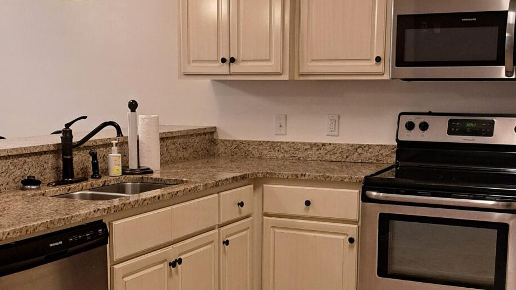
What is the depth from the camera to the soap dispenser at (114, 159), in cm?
378.9
